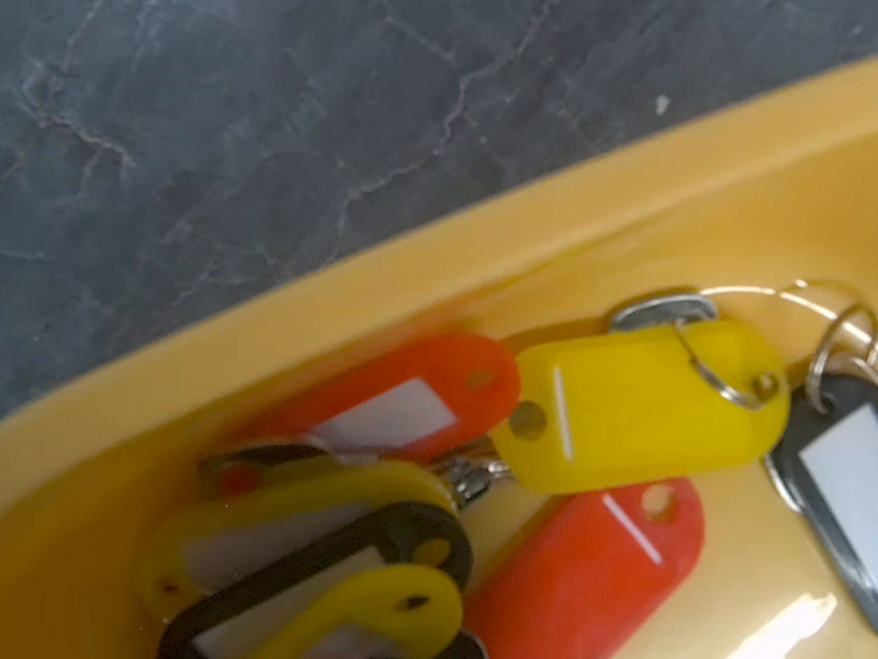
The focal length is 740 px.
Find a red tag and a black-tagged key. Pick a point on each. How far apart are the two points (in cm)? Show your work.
Red tag: at (610, 555), depth ≈ 11.6 cm
Black-tagged key: at (852, 468), depth ≈ 12.0 cm
Difference across the image ≈ 4.2 cm
Depth difference = 12.0 − 11.6 = 0.4 cm
Straight-line distance = √(difference across the image² + depth difference²) = √(4.2² + 0.4²) = 4.2 cm
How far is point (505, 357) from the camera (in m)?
0.108
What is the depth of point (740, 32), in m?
0.127
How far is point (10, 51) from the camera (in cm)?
12.0
